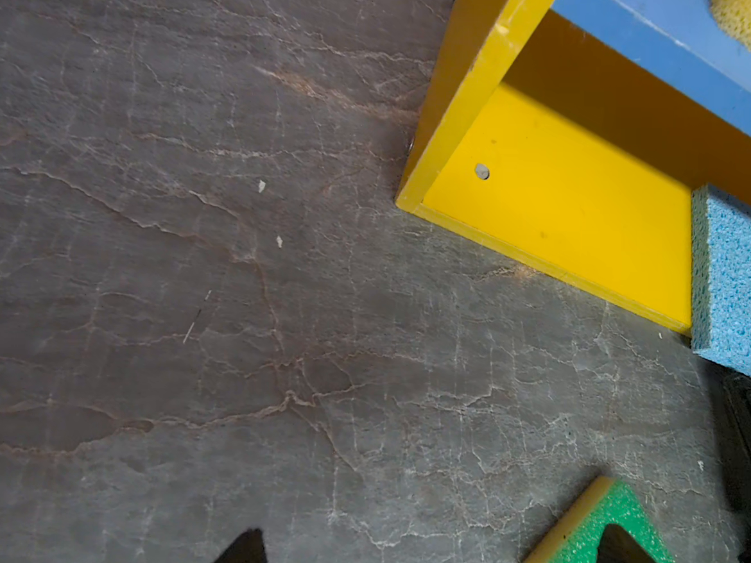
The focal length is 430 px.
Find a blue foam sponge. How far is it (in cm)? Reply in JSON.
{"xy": [741, 325], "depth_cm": 28.6}
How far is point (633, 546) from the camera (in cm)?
8.6
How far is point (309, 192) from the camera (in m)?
0.23
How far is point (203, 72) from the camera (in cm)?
22.6
